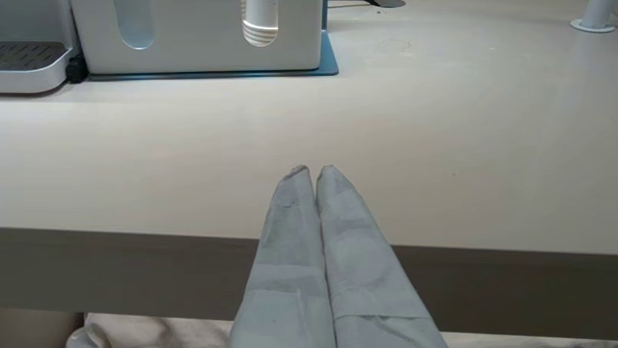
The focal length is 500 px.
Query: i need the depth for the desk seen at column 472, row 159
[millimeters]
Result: 460 millimeters
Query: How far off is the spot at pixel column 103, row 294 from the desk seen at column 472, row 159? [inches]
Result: 13.5 inches
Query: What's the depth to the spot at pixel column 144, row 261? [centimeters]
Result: 37.7 centimeters
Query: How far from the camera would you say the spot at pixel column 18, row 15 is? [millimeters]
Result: 597 millimeters
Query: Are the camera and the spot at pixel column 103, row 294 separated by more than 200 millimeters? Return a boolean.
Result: true
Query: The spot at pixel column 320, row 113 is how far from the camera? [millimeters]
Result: 530 millimeters
